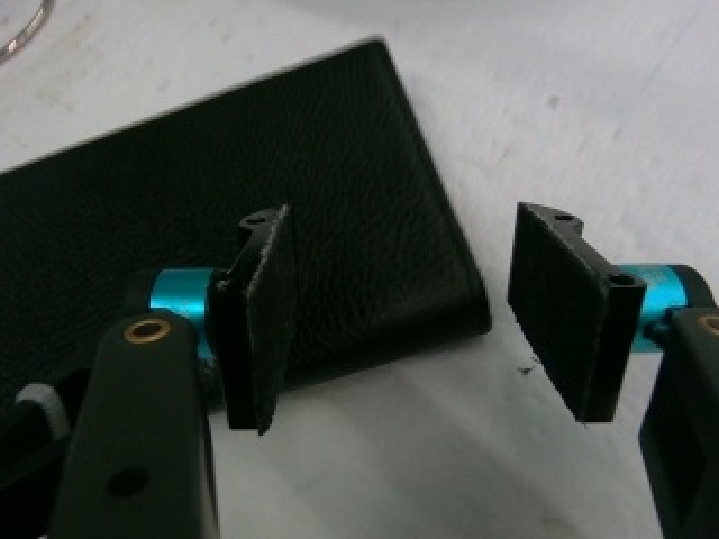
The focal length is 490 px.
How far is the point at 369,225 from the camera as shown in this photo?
111mm

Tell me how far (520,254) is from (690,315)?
0.033m

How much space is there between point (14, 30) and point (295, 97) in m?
0.194

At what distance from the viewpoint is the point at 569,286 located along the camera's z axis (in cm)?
7.9

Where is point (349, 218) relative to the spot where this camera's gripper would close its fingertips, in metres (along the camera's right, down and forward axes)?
(-0.013, -0.018, 0.001)

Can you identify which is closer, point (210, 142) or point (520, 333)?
point (520, 333)

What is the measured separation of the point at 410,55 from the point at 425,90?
0.019 m

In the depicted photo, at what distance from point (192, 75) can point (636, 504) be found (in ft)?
0.635

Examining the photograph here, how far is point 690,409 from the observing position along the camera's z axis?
0.061 meters

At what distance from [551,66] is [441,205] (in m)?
0.074

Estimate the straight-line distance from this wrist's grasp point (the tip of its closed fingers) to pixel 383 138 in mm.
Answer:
41

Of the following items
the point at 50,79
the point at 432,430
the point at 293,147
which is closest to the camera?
the point at 432,430

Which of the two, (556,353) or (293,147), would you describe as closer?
(556,353)

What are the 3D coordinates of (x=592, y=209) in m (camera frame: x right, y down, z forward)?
(0.059, -0.015, 0.122)

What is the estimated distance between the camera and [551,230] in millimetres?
85

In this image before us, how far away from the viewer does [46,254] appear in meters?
0.139

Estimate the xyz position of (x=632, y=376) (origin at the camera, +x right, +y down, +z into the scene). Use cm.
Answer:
(5.5, 2.1, 9.7)

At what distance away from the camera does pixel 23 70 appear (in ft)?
0.723

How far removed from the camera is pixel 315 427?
0.114 meters

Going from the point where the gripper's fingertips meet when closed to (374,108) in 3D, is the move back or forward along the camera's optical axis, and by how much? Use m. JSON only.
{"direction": "forward", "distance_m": 0.018}

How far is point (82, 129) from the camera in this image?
0.622ft

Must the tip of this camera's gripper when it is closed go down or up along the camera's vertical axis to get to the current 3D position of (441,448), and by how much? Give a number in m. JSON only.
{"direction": "down", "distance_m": 0.032}

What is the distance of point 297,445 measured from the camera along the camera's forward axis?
113 mm

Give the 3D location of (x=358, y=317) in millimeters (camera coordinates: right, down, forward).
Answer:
(0, 11, 112)

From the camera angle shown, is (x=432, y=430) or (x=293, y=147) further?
(x=293, y=147)

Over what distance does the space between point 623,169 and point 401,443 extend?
8.9 cm

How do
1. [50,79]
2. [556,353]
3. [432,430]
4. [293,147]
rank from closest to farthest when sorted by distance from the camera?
[556,353]
[432,430]
[293,147]
[50,79]
